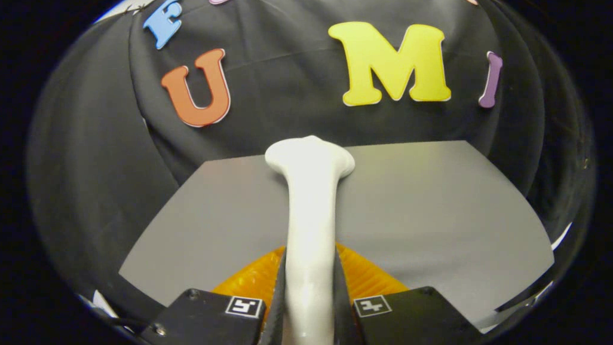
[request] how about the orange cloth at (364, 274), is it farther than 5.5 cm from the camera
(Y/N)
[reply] Y
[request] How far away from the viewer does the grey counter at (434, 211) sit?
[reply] Around 16.9 cm
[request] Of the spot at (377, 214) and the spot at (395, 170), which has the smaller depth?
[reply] The spot at (377, 214)
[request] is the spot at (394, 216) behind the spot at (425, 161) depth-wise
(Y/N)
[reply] N
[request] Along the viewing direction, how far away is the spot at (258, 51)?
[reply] Around 40.6 cm
